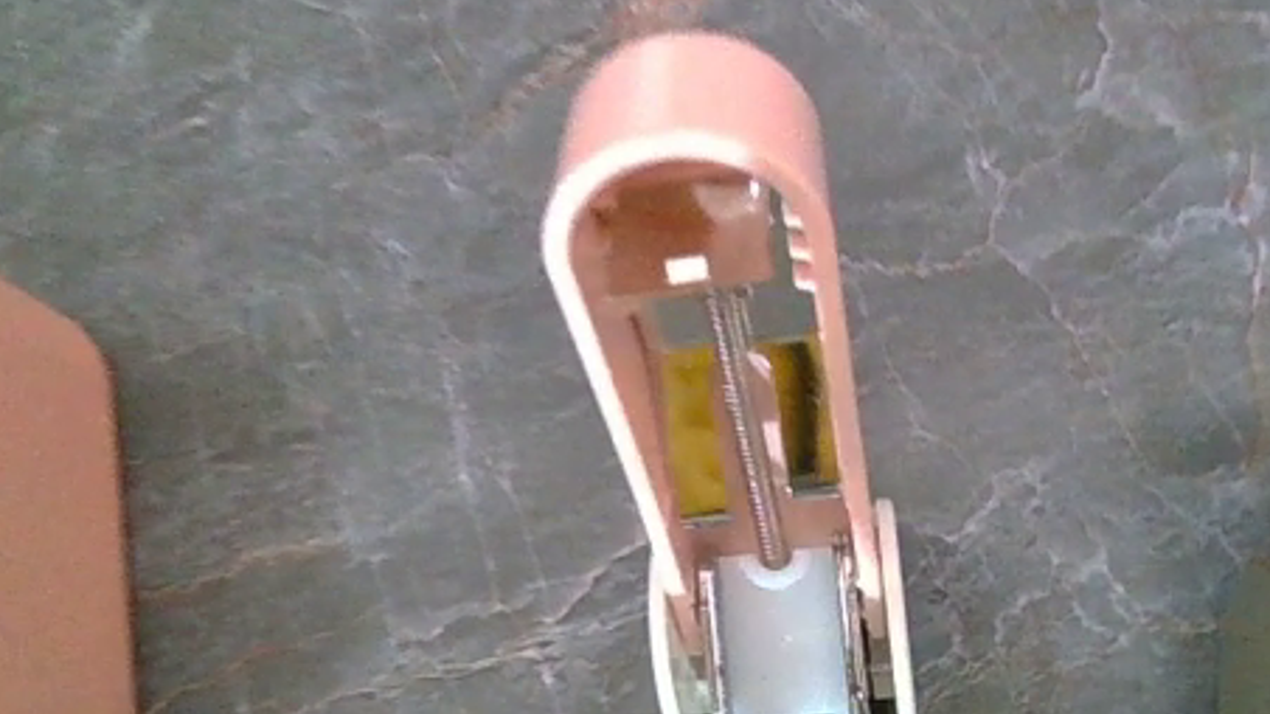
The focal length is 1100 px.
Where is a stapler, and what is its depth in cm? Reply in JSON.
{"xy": [686, 229], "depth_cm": 7.9}
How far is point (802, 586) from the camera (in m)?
0.118
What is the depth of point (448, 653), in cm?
14.4
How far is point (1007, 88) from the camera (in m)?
0.148
